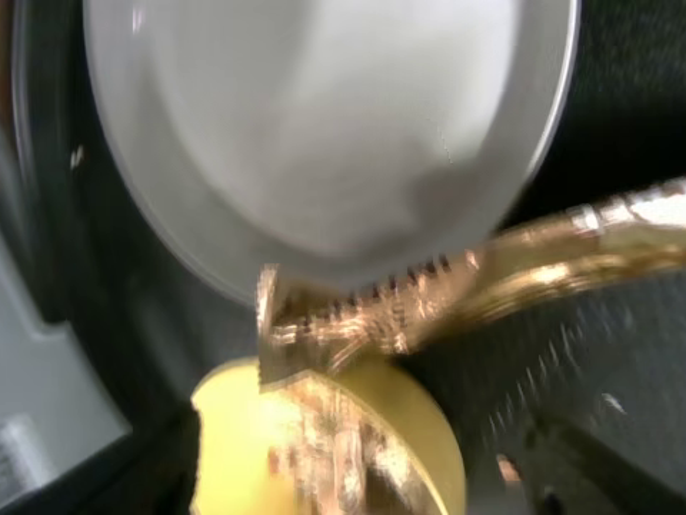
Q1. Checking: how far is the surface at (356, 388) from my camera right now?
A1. Around 149 mm

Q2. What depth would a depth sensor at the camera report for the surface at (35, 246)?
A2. Around 271 mm

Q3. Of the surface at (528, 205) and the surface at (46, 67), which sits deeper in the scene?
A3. The surface at (46, 67)

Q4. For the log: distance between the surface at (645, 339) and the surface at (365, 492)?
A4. Around 116 mm

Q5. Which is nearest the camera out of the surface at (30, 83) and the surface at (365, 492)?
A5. The surface at (365, 492)

